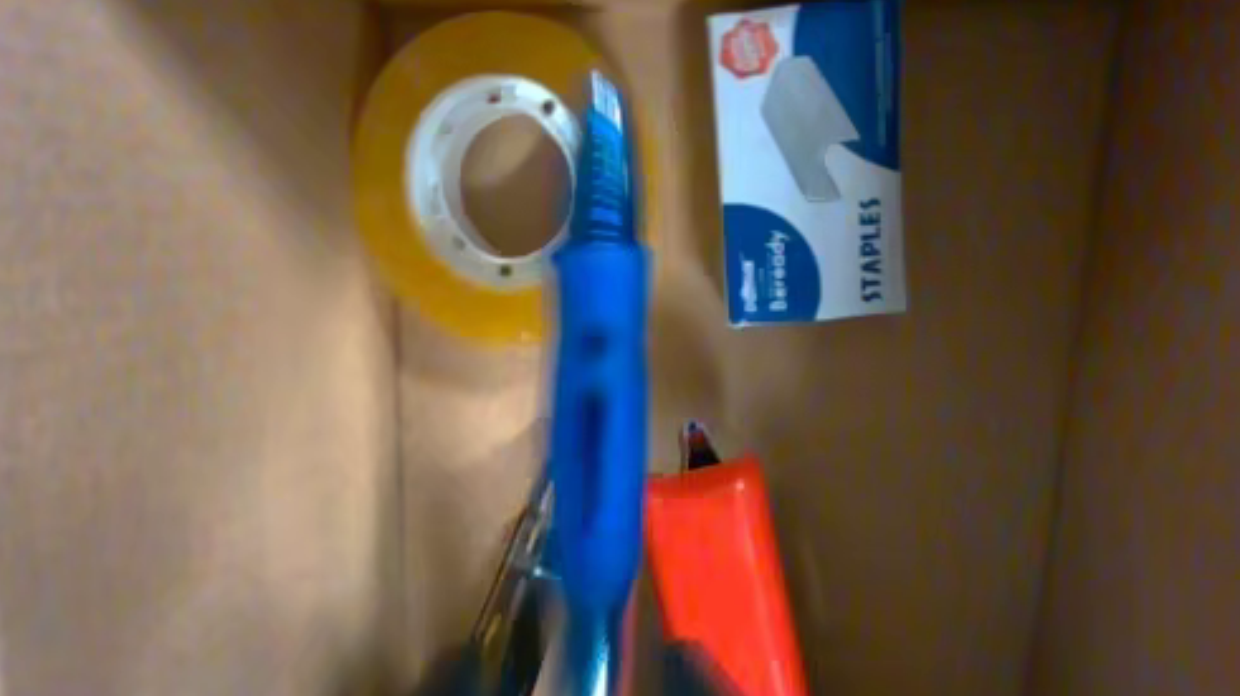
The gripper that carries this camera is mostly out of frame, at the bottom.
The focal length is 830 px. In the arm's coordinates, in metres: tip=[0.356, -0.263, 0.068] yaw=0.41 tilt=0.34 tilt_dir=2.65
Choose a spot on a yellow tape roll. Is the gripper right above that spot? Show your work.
Yellow tape roll: at (494, 67)
Where the gripper would land: (636, 535)
Gap right in the image ≈ -0.028 m
Gap up in the image ≈ 0.079 m
Image right, in the arm's axes = (cos(yaw), sin(yaw)) = (cos(0.41), sin(0.41)) = (0.917, 0.399)
Image up, in the arm's axes = (-sin(yaw), cos(yaw)) = (-0.399, 0.917)
Move = gap right · image right + gap up · image up = -0.028 · (0.917, 0.399) + 0.079 · (-0.399, 0.917) = (-0.057, 0.061) m
Target = tip + move = (0.356, -0.263) + (-0.057, 0.061) = (0.299, -0.202) m
Distance to move = √((-0.057)² + 0.061²) = 0.083 m
Lined up (within 0.02 m)? 0.083 ≥ 0.02, so no
